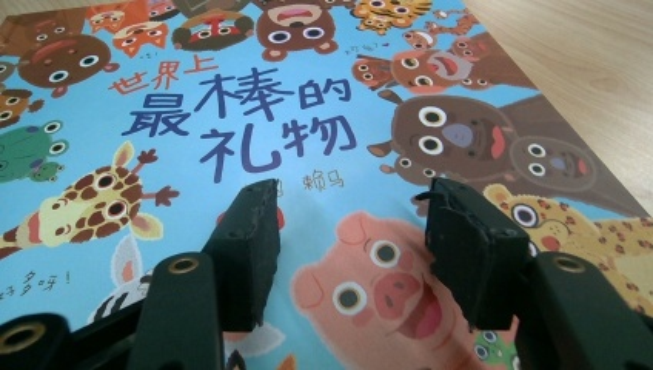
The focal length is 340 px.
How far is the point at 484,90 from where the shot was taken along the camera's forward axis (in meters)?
0.149

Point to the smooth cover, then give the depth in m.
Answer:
[231,116], 0.145 m

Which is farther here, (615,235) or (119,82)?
(119,82)

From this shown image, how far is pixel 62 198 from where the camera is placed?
0.123 meters

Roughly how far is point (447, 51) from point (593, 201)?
0.309 ft

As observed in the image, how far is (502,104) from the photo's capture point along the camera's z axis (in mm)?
144

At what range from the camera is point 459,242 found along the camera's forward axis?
7.6cm

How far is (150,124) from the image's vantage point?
144 millimetres

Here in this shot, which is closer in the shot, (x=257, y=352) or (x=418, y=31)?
(x=257, y=352)

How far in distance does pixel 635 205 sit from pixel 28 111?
248mm

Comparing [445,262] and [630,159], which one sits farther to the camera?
[630,159]

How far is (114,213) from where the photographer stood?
0.119 meters

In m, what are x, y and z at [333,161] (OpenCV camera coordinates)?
(0.003, -0.010, 0.129)

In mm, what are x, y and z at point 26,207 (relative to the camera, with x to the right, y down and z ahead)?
(-109, 8, 122)

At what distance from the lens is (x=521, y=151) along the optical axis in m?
0.129

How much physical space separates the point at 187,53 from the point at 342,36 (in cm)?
8.2

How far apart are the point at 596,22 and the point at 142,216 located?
287 millimetres

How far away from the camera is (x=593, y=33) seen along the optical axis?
0.209 meters
